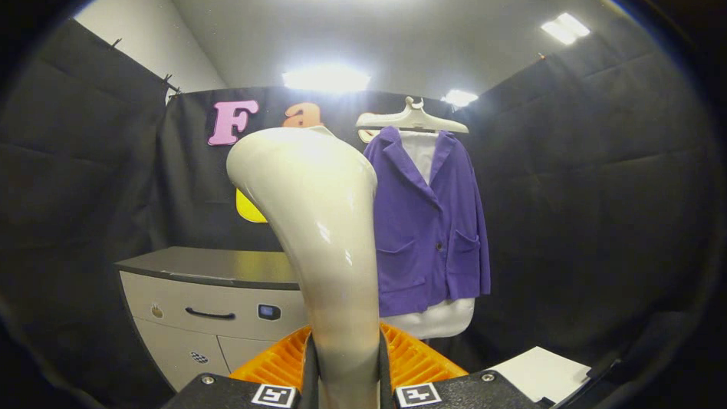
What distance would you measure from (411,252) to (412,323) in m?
0.239

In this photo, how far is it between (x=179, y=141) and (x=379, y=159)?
3.492ft

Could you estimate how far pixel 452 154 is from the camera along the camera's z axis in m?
0.727

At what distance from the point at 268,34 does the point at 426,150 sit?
2.276 m

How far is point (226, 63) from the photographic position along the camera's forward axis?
6.793ft

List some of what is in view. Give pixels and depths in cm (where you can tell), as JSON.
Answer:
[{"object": "white sheet", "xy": [543, 372]}, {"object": "cream garment steamer", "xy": [324, 236]}, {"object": "purple jacket", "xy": [428, 225], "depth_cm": 67.7}, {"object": "low cabinet", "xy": [210, 298], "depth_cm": 41.1}, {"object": "pale hanger", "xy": [411, 119]}, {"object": "orange ribbed rack", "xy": [416, 363], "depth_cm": 8.8}]

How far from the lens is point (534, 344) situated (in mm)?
703

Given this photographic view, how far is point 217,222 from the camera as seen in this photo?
103.5 cm

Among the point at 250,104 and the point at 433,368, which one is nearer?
the point at 433,368

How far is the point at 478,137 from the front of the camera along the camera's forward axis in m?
1.256

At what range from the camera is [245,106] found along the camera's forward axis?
1.173m

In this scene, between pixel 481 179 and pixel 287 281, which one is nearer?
pixel 287 281

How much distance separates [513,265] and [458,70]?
299.4 centimetres

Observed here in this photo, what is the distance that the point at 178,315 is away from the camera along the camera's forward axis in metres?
0.392

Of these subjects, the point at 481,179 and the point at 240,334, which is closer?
the point at 240,334

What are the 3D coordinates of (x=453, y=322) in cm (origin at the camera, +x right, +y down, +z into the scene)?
(27.6, 39.8, 63.8)

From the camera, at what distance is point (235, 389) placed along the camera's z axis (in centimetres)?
5.4

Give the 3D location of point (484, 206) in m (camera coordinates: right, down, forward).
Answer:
(0.626, 0.003, 1.199)
